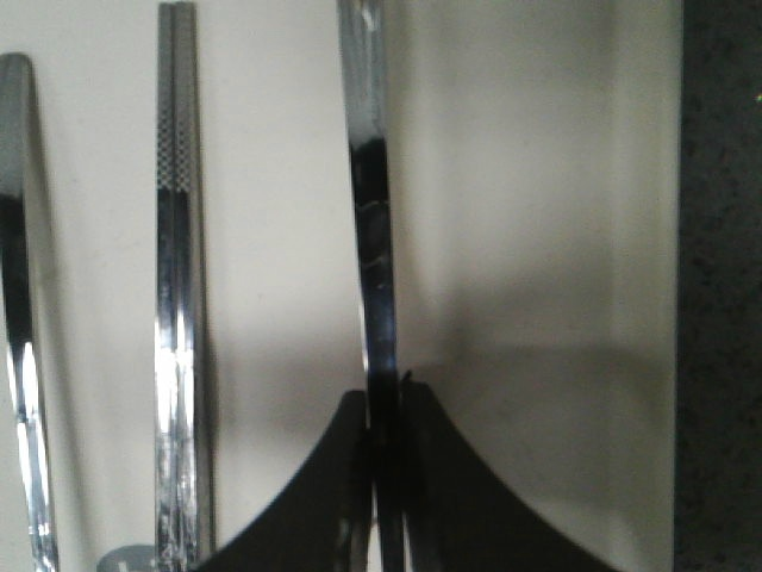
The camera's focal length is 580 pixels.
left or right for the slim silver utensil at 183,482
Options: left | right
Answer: left
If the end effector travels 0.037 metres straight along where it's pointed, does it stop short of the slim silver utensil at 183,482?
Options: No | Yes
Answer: No
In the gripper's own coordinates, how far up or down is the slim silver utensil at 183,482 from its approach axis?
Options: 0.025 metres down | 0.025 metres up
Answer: 0.025 metres down
